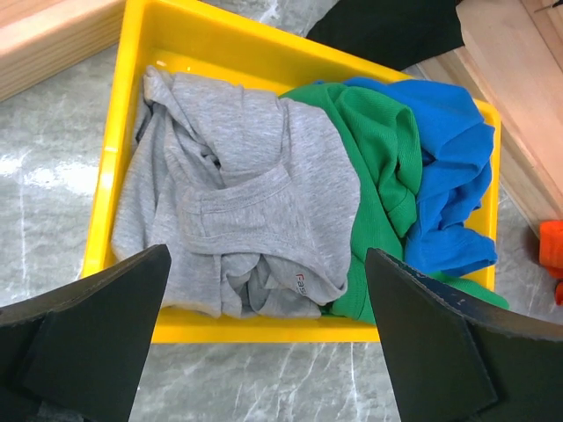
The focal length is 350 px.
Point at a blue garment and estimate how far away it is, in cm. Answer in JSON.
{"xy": [456, 138], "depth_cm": 28.7}
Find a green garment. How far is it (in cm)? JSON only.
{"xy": [376, 127], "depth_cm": 26.6}
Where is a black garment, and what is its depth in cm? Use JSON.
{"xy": [396, 34], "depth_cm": 27.1}
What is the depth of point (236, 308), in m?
0.25
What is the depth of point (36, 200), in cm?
26.0
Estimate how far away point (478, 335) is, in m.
0.07
